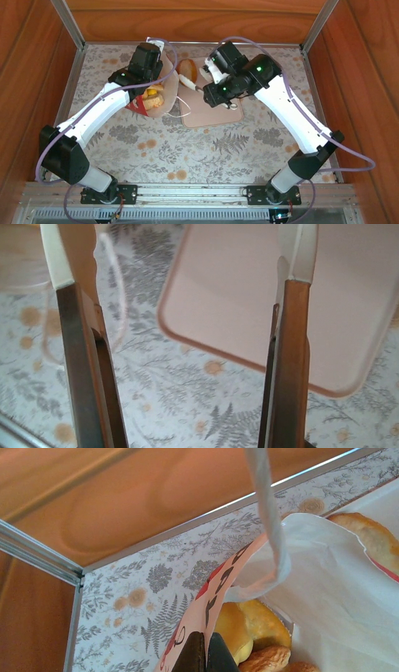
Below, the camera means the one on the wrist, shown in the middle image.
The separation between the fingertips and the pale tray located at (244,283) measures 11.5 in.
